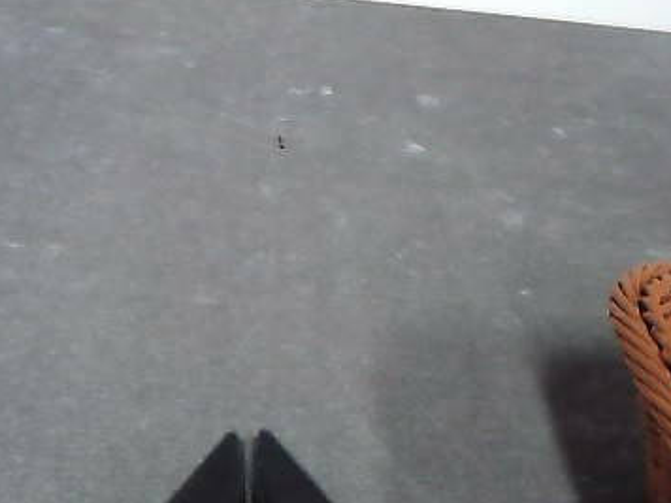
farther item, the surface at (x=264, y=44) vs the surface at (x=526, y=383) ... surface at (x=264, y=44)
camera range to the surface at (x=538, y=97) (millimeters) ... 595
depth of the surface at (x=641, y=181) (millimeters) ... 506
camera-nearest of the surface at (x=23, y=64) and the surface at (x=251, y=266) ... surface at (x=251, y=266)
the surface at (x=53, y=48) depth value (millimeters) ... 549
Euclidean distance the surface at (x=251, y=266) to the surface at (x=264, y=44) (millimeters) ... 283
